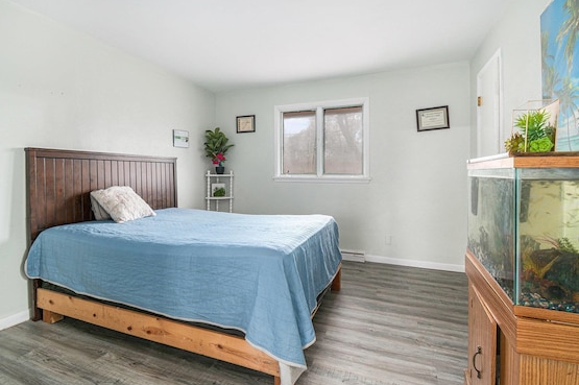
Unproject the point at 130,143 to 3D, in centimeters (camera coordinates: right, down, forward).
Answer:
(-189, -59, 323)

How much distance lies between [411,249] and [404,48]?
8.08ft

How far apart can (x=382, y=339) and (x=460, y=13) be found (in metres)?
2.75

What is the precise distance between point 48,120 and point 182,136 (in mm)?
1710

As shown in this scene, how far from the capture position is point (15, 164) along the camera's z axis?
2.17 m

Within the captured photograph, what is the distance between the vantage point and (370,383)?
5.48 ft

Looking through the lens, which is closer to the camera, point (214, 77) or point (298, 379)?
point (298, 379)

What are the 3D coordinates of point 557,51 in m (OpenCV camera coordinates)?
(1.42, -0.75, 1.56)

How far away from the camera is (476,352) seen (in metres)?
1.30

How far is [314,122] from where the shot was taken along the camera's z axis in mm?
4285

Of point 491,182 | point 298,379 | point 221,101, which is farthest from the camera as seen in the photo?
point 221,101

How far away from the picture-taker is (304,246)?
1.92m

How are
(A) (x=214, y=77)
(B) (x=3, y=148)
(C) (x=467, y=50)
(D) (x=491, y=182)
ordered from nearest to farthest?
(D) (x=491, y=182) < (B) (x=3, y=148) < (C) (x=467, y=50) < (A) (x=214, y=77)

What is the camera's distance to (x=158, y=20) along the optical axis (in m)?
2.43

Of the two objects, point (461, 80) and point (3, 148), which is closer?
point (3, 148)

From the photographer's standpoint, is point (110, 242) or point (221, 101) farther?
point (221, 101)

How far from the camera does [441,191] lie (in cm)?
365

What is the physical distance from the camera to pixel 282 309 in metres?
1.48

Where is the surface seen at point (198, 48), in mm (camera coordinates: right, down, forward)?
(-1006, -1588, 3005)

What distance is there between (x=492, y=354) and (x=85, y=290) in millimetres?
2402

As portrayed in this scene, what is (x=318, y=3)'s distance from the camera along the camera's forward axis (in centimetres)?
222

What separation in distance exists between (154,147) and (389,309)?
327 cm

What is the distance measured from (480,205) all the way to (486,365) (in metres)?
0.63
